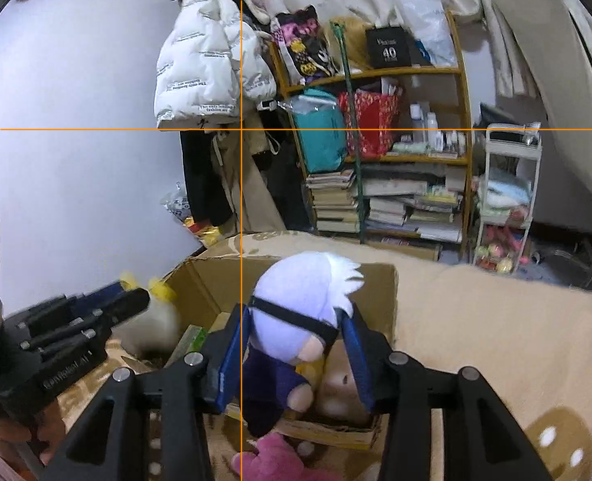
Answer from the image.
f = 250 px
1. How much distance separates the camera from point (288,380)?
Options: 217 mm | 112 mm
112 mm
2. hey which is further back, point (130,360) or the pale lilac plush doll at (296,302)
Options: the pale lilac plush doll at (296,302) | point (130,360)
point (130,360)
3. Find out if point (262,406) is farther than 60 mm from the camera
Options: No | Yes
Yes
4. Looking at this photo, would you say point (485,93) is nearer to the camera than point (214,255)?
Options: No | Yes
No
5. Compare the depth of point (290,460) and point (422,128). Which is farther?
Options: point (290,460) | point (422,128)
point (422,128)
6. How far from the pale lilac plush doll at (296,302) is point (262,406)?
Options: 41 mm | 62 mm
62 mm
